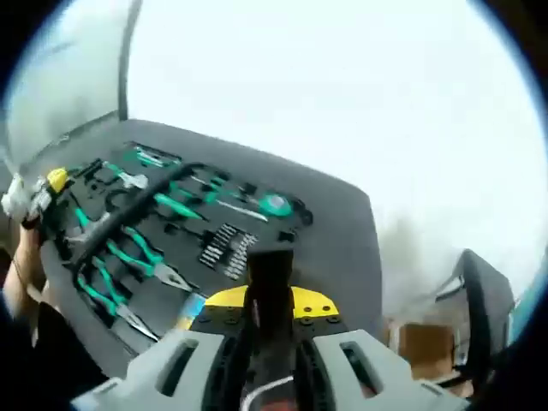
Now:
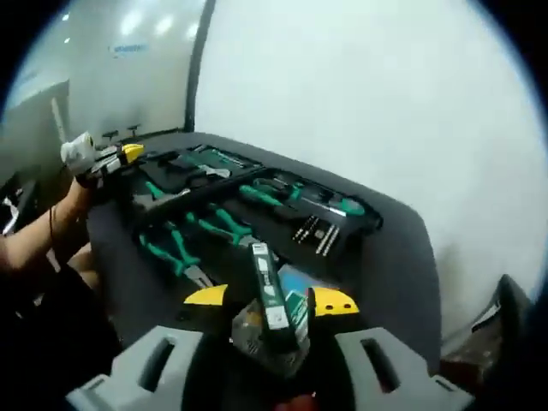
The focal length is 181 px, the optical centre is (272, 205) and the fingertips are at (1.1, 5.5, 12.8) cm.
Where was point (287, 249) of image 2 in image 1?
[196, 275]
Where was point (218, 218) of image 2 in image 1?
[135, 245]
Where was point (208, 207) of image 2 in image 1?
[126, 233]
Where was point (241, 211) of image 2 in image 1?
[156, 231]
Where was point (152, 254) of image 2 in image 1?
[90, 296]
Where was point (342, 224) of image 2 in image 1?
[260, 231]
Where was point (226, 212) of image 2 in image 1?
[141, 237]
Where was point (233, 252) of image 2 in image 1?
[149, 284]
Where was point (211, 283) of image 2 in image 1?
[138, 320]
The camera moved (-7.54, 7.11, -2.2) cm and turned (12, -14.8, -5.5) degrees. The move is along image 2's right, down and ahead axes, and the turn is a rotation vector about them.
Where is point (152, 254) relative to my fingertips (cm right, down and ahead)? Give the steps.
In image 1: (90, 296)
Lens distortion: too large to triangulate
Estimated depth ≈ 17.7 cm
Right of the camera ≈ -14.3 cm
Down from the camera ≈ 5.9 cm
From the fingertips = (right, down, depth) − fingertips = (-14.3, 5.9, 17.7) − (1.1, 5.5, 12.8) = (-15.4, 0.4, 4.9) cm
Would closing now pinch that exact spot? no
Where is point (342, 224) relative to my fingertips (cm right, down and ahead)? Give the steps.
In image 1: (260, 231)
Lens distortion: small
Corrected for the turn = (260, 231) rotated by (-12, 14.8, 5.5) degrees = (303, 273)
Disparity in y = 273 − 224 = 49 px
Pixels from centre = 273 − 205 = 68 px
Depth = (focal length × move down − pixels from centre × move ahead) ÷ disparity = (181 × 7.11 − 68 × (-2.2)) ÷ 49 = (1286.91 − (-149.6)) ÷ 49 = 1436.51 ÷ 49 = 29.3 cm
Right of the camera ≈ 12.0 cm
Down from the camera ≈ 3.4 cm
From the fingertips = (right, down, depth) − fingertips = (12.0, 3.4, 29.3) − (1.1, 5.5, 12.8) = (10.9, -2.1, 16.5) cm
Would closing now pinch that exact spot? no
